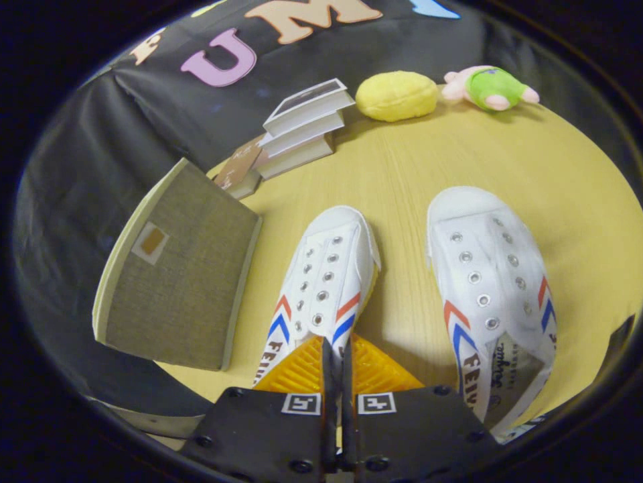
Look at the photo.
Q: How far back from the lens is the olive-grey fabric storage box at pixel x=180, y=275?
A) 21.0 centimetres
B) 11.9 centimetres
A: A
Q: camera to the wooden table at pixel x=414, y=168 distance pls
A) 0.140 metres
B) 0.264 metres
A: B
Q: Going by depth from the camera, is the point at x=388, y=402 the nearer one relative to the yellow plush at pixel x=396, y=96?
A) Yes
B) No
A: A
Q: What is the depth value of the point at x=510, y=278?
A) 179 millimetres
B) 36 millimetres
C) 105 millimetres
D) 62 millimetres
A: C
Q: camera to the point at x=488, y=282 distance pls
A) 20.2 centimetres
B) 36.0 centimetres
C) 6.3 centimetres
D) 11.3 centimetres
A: D
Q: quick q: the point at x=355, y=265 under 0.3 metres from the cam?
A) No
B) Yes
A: B
